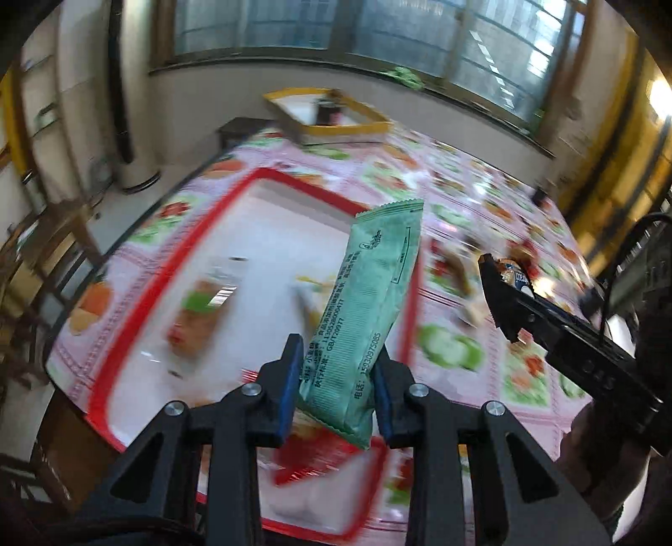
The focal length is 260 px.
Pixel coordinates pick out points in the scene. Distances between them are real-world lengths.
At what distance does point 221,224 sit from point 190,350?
0.122 meters

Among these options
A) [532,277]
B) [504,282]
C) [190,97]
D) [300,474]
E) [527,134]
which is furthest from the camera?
[190,97]

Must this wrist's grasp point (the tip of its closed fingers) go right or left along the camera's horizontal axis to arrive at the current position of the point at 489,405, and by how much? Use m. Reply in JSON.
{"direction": "right", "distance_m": 0.050}

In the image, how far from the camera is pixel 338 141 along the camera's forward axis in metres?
0.397

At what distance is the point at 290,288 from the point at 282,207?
0.326 feet

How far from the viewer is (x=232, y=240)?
22.5 centimetres

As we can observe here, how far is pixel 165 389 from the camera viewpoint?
0.143m

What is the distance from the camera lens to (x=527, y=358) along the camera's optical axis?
0.246 metres

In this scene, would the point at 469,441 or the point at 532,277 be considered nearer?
the point at 469,441

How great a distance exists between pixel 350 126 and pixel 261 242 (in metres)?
0.280

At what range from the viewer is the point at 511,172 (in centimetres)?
114.2

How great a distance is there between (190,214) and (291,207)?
0.366 ft

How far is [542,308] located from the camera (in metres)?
0.119

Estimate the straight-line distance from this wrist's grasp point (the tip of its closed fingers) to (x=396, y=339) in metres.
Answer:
0.105

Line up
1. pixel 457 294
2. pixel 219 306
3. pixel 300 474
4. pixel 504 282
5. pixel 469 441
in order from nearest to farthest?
pixel 469 441 → pixel 300 474 → pixel 504 282 → pixel 219 306 → pixel 457 294

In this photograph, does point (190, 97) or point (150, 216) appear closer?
point (150, 216)

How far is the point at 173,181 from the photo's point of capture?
5.001 feet

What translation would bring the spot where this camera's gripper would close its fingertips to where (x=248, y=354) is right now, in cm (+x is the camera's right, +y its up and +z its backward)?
(-6.2, -2.2, -4.8)

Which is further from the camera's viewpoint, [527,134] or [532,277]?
[527,134]

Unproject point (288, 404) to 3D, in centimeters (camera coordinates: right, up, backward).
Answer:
(-1.5, -4.2, -7.7)

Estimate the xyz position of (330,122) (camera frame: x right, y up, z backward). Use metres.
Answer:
(-0.006, 0.287, -0.418)

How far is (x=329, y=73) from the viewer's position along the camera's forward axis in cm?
103.4

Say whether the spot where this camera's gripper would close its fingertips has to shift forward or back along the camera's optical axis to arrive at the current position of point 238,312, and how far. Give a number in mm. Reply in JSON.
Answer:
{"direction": "forward", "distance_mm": 63}

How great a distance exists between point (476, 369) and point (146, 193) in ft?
6.580

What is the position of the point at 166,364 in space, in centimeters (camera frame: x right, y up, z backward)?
(-12.2, -6.3, -15.2)

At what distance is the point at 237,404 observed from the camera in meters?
0.068

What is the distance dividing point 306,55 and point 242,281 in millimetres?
1484
